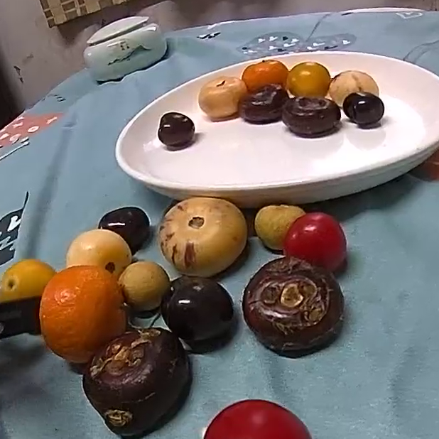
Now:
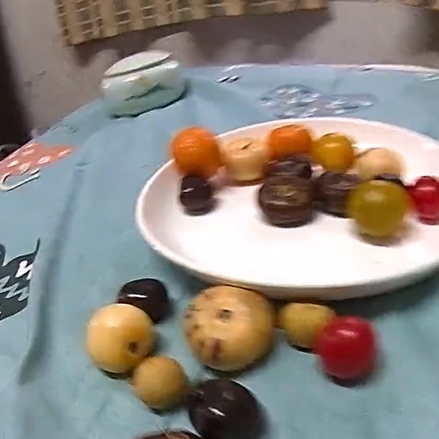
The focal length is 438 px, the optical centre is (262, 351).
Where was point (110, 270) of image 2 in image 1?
[94, 209]
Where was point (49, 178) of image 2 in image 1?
[38, 143]
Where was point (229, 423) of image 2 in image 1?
[199, 314]
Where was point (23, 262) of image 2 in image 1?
[14, 217]
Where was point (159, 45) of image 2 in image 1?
[140, 13]
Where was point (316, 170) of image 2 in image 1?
[291, 98]
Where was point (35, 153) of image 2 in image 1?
[25, 124]
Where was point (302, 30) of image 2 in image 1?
out of view
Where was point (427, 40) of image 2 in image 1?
out of view
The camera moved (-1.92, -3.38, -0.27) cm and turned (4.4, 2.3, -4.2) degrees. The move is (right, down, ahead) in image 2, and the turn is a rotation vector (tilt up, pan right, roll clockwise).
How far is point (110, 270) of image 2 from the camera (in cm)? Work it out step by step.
Same point in image 1: (94, 209)
Lens distortion: too large to triangulate
Depth ≈ 30.6 cm
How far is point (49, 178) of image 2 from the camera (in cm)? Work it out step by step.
Same point in image 1: (38, 143)
Lens distortion: too large to triangulate
Depth ≈ 45.6 cm
